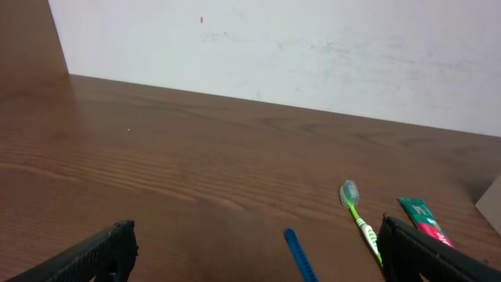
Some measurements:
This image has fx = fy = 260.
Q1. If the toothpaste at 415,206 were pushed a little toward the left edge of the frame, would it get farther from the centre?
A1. no

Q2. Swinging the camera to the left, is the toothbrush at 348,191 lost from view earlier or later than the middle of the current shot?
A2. earlier

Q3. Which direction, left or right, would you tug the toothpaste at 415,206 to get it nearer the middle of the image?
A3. left

